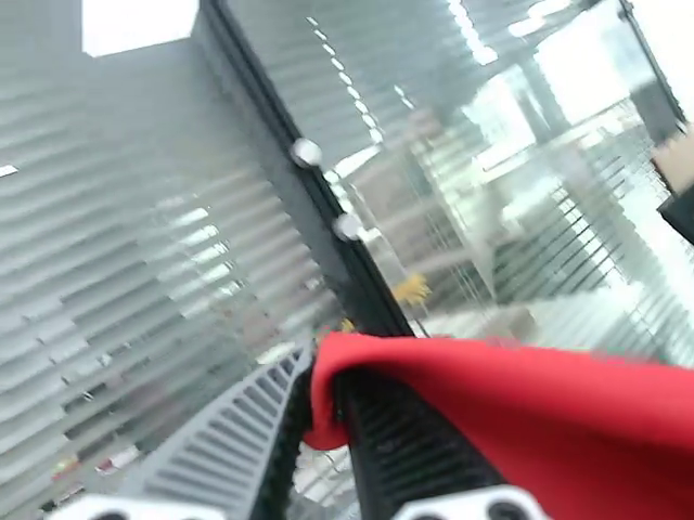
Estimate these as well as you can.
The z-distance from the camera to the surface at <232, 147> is 60.0 cm.
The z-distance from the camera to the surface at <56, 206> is 48.6 cm.
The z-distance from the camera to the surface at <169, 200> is 54.4 cm.
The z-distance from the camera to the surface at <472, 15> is 91.9 cm.
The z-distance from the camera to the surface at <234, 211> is 58.0 cm.
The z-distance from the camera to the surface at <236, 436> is 9.2 cm.
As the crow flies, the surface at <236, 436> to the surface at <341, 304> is 52.5 cm.
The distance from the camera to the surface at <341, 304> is 61.7 cm.
